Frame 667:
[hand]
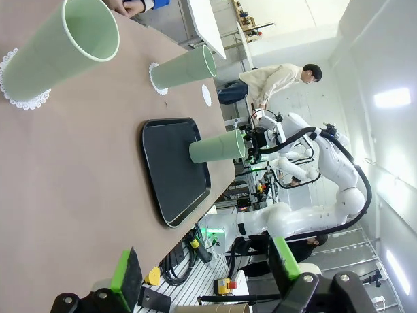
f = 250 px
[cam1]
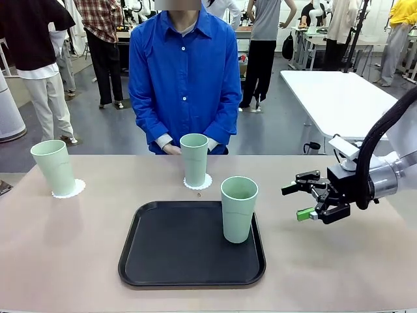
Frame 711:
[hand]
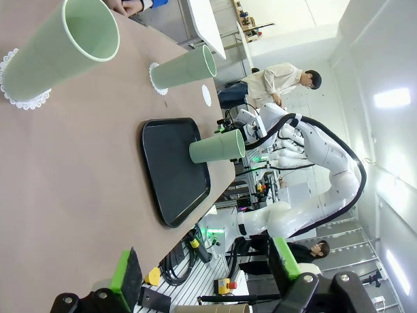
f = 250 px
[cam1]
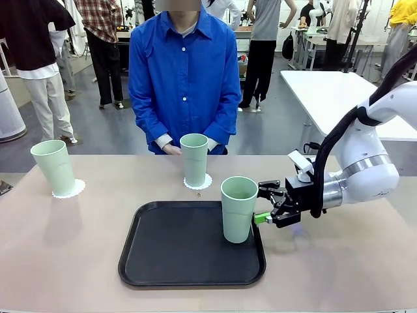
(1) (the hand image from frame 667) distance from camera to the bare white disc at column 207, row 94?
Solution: 1.06 meters
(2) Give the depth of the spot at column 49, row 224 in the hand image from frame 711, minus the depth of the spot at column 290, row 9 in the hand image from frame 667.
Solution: -3.84 meters
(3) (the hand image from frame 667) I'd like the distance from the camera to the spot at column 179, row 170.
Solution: 0.67 meters
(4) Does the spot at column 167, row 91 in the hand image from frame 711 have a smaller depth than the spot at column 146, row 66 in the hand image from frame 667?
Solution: No
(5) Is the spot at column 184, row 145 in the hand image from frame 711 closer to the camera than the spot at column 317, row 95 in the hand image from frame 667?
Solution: Yes
